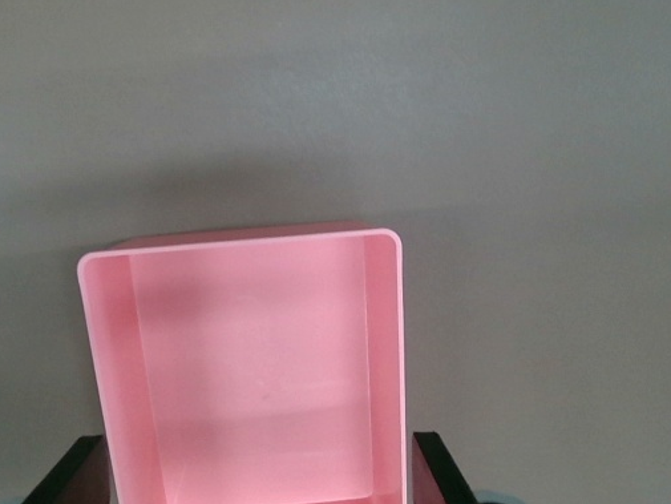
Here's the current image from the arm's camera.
Query: From the jaws, how far left or right is the pink bin seen at 247,346?
[1] left 3 cm
[2] right 3 cm
Result: [1] left 3 cm
Query: How far does the TCP still need to travel forward to reach the level of the pink bin seen at 247,346?
[1] 23 cm
[2] 33 cm
[3] 16 cm
Result: [2] 33 cm
